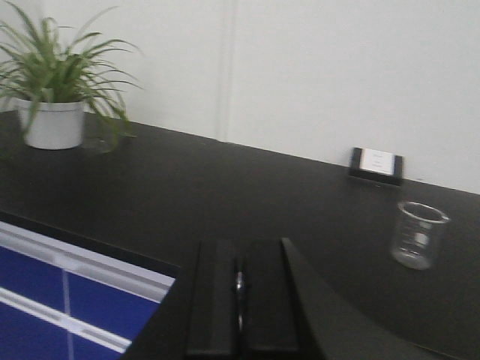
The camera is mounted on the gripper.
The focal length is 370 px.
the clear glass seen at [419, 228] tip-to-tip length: 12.0 centimeters
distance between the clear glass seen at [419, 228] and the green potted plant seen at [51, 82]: 90.1 centimeters
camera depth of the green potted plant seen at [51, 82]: 94.1 centimeters
